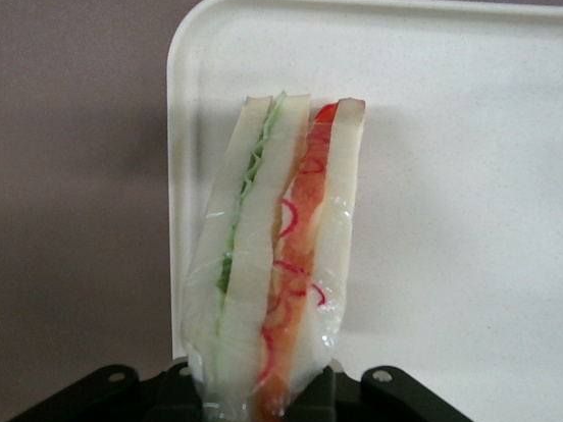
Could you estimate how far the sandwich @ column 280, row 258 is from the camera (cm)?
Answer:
I'd estimate 12.2 cm.
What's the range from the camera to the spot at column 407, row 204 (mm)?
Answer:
It's about 184 mm away.
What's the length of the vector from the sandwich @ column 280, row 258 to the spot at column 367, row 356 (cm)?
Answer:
They're about 11.9 cm apart.
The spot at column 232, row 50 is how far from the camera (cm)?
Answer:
17.7 cm or so.
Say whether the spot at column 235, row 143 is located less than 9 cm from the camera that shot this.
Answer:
No.
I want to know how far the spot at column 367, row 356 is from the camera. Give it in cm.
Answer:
21.1 cm from the camera.
